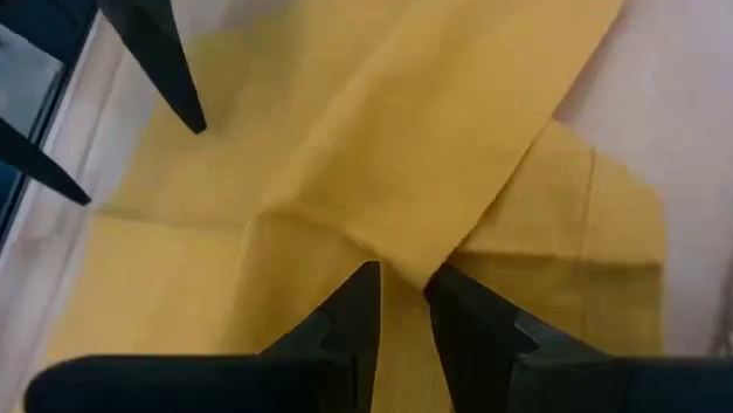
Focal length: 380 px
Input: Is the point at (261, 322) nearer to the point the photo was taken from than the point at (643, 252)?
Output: no
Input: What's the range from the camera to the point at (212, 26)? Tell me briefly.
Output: About 21.8 cm from the camera.
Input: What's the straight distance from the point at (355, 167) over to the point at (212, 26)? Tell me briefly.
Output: approx 15.5 cm
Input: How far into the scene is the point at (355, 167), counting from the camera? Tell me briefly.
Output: Roughly 12.8 cm from the viewpoint.
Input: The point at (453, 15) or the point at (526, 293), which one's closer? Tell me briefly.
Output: Going with the point at (526, 293).
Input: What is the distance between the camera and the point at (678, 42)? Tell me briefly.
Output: Close to 11.1 cm.
